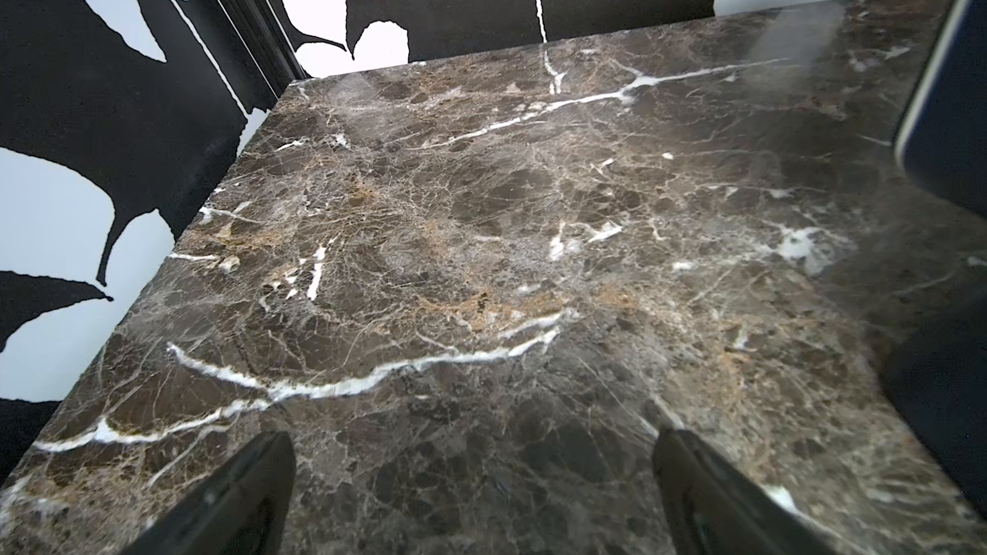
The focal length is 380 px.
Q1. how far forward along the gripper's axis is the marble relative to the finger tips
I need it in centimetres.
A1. 12.4 centimetres

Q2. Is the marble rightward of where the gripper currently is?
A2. Yes

